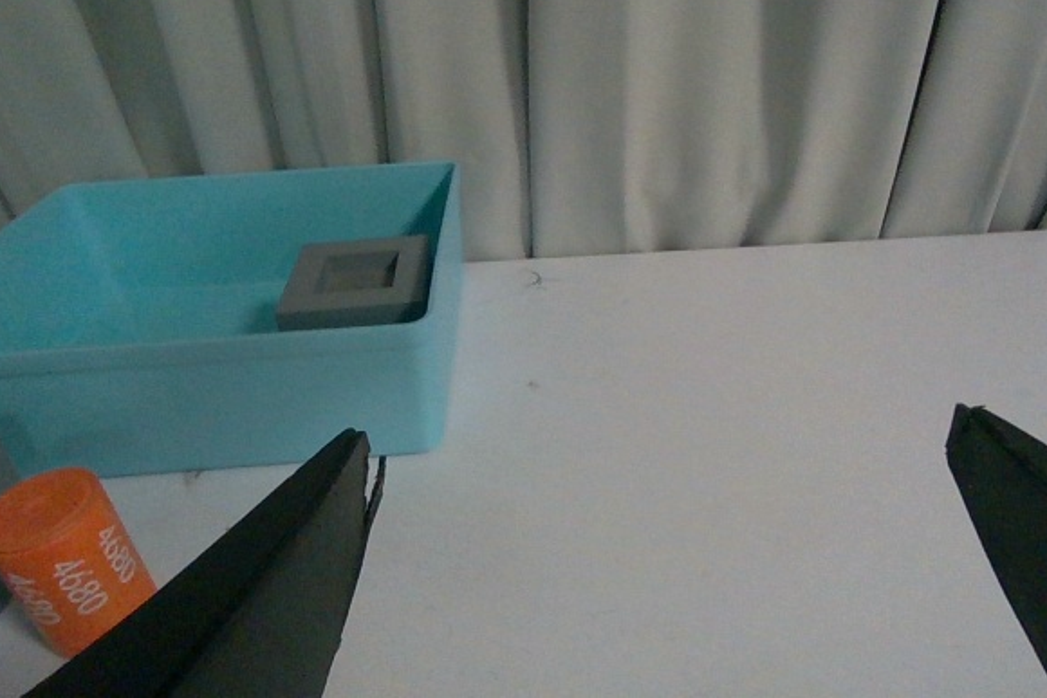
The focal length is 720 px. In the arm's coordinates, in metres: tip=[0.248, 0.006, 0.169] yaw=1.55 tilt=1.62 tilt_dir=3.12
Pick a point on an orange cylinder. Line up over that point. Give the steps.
Orange cylinder: pixel (69, 561)
Where the gripper would land: below the picture
Offset right in the picture ≈ -0.232 m
Offset up in the picture ≈ 0.135 m
Picture right, in the arm's axes = (cos(yaw), sin(yaw)) = (cos(1.55), sin(1.55)) = (0.021, 1.000)
Picture up, in the arm's axes = (-sin(yaw), cos(yaw)) = (-1.000, 0.021)
Move = offset right × picture right + offset up × picture up = -0.232 × (0.021, 1.000) + 0.135 × (-1.000, 0.021) = (-0.140, -0.229) m
Target = tip + move = (0.248, 0.006) + (-0.140, -0.229) = (0.108, -0.223) m
Length of the move = √((-0.140)² + (-0.229)²) = 0.268 m
Lined up already (within 0.02 m)? 0.268 ≥ 0.02, so no
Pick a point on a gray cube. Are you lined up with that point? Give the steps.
Gray cube: pixel (369, 282)
Where the gripper would land: below the picture
Offset right in the picture ≈ -0.149 m
Offset up in the picture ≈ 0.337 m
Picture right, in the arm's axes = (cos(yaw), sin(yaw)) = (cos(1.55), sin(1.55)) = (0.021, 1.000)
Picture up, in the arm's axes = (-sin(yaw), cos(yaw)) = (-1.000, 0.021)
Move = offset right × picture right + offset up × picture up = -0.149 × (0.021, 1.000) + 0.337 × (-1.000, 0.021) = (-0.340, -0.142) m
Target = tip + move = (0.248, 0.006) + (-0.340, -0.142) = (-0.092, -0.136) m
Length of the move = √((-0.340)² + (-0.142)²) = 0.368 m
Lined up (within 0.02 m)? 0.368 ≥ 0.02, so no
